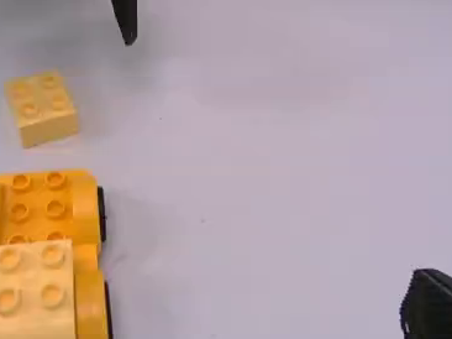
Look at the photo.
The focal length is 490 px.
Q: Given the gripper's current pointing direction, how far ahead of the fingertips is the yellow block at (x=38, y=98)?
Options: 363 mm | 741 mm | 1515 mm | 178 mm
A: 178 mm
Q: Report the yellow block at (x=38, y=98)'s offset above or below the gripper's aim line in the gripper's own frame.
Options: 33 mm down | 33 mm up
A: 33 mm down
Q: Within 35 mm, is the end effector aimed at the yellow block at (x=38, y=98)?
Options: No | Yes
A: No
